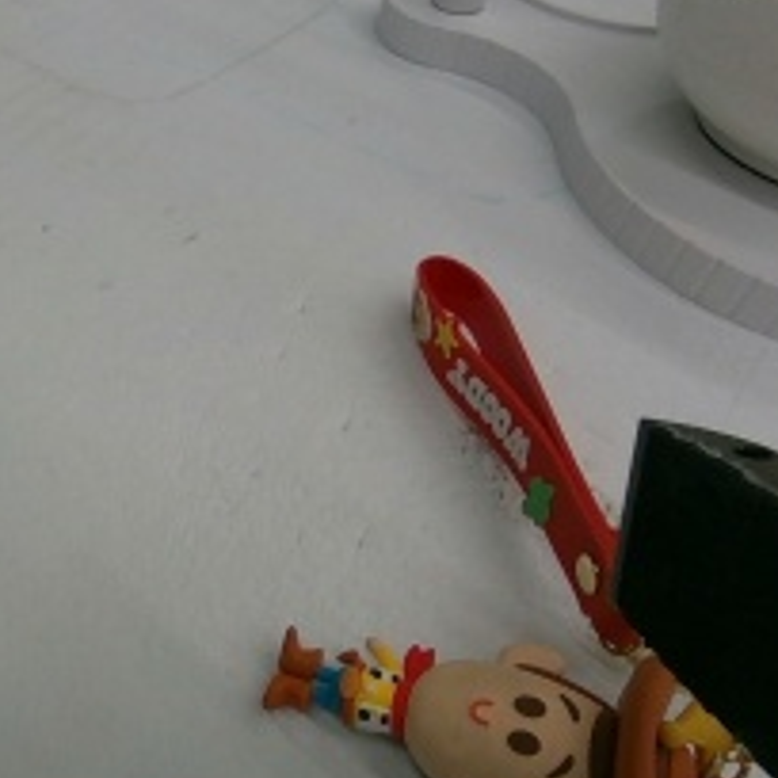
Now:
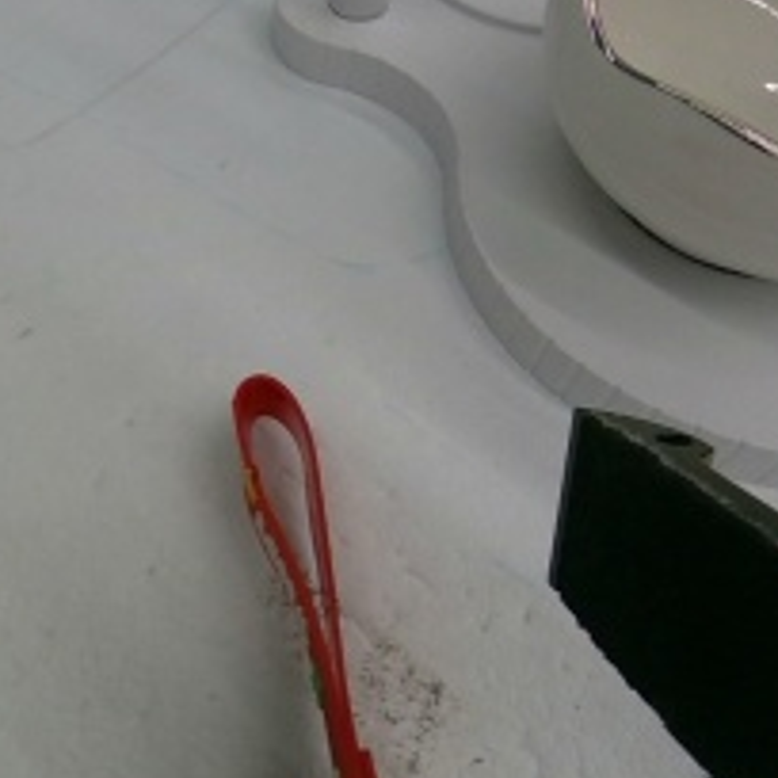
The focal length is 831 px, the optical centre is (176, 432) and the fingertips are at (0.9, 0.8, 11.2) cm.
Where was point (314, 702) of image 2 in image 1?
[531, 530]
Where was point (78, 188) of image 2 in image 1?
[221, 132]
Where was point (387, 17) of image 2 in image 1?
[484, 13]
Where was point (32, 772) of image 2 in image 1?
[259, 589]
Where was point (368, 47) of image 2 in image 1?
[475, 31]
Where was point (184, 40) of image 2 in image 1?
[297, 31]
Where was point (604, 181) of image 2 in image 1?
[725, 123]
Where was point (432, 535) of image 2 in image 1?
[604, 402]
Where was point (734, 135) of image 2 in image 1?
out of view
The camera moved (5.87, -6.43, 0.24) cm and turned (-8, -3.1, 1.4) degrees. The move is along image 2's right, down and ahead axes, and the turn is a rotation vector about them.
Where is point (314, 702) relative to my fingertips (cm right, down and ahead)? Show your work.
Same point in image 1: (531, 530)
Lens distortion: small
With the camera's turn undone = (531, 530) rotated by (8, 3.1, -1.4) degrees = (584, 405)
Shift in y = 405 - 702 = -297 px
Pixels from centre = 405 - 432 = -27 px
Depth = (focal length · move down - pixels from centre · move ahead) / shift = (831 · (-6.43) - (-27) · 0.24) / (-297) = (-5343.33 - (-6.48)) / (-297) = -5336.85 / (-297) = 18.0 cm
Right of the camera = (x - centre x) · depth / focal length = (314 - 176) · 18.0 / 831 = 3.0 cm
Down from the camera = (y - centre y) · depth / focal length = (702 - 432) · 18.0 / 831 = 5.8 cm
Offset = (right, down, depth) - fingertips = (3.0, 5.8, 18.0) - (0.9, 0.8, 11.2) = (2.1, 5.0, 6.8) cm
Between the fingers? no
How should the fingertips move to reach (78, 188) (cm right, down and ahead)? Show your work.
Same point in image 1: (221, 132)
Lens distortion: small
With the camera's turn undone = (221, 132) rotated by (8, 3.1, -1.4) degrees = (261, -10)
Shift in y = -10 - 188 = -198 px
Pixels from centre = -10 - 432 = -442 px
Depth = (focal length · move down - pixels from centre · move ahead) / shift = (831 · (-6.43) - (-442) · 0.24) / (-198) = (-5343.33 - (-106.08)) / (-198) = -5237.25 / (-198) = 26.5 cm
Right of the camera = (x - centre x) · depth / focal length = (78 - 176) · 26.5 / 831 = -3.1 cm
Down from the camera = (y - centre y) · depth / focal length = (188 - 432) · 26.5 / 831 = -7.8 cm
Offset = (right, down, depth) - fingertips = (-3.1, -7.8, 26.5) - (0.9, 0.8, 11.2) = (-4.0, -8.6, 15.3) cm
Between the fingers? no
